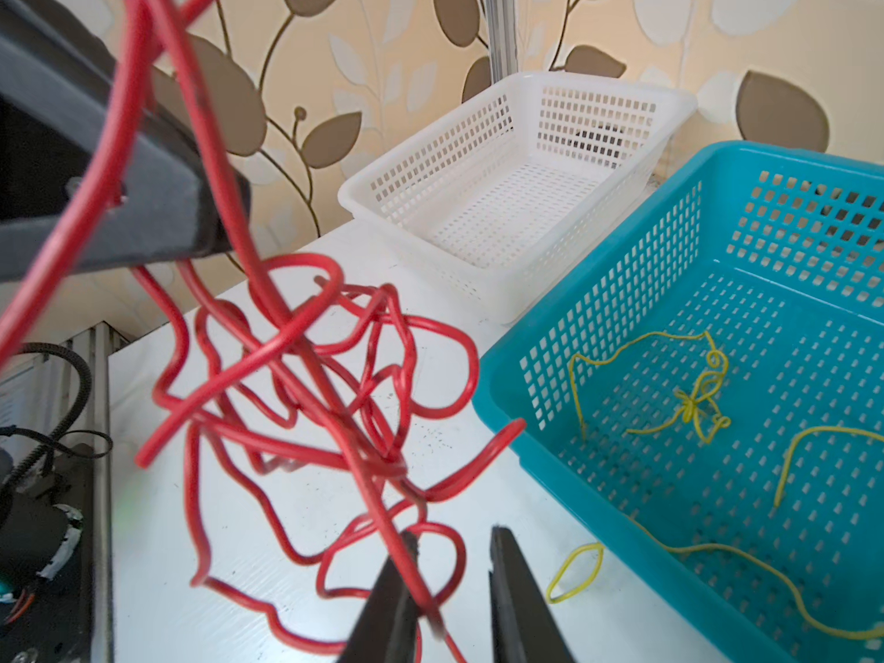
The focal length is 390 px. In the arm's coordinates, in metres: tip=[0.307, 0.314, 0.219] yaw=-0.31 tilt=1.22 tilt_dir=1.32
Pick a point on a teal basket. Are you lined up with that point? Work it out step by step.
Teal basket: at (828, 261)
Where the gripper would land if lowered vertically: (502, 652)
Error right in the picture ≈ 0.309 m
Error up in the picture ≈ 0.241 m
Picture right, in the arm's axes = (cos(yaw), sin(yaw)) = (cos(-0.31), sin(-0.31)) = (0.952, -0.305)
Picture up, in the arm's axes = (-sin(yaw), cos(yaw)) = (0.305, 0.952)
Move = error right * picture right + error up * picture up = 0.309 * (0.952, -0.305) + 0.241 * (0.305, 0.952) = (0.368, 0.135) m
Goal = tip + move = (0.307, 0.314) + (0.368, 0.135) = (0.675, 0.449) m
Distance to move = sqrt(0.368^2 + 0.135^2) = 0.392 m
Lined up (within 0.02 m)? 0.392 >= 0.02, so no
